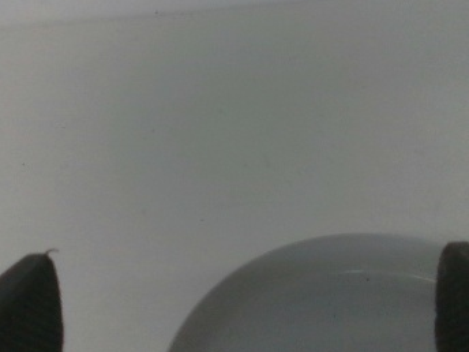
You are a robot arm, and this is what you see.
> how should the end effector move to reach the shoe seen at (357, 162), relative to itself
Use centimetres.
I can't answer that: there isn't a shoe in the photo.
> Give a pixel on a grey bowl, and its distance along the optical axis in centimetres.
(318, 313), 29.5 cm
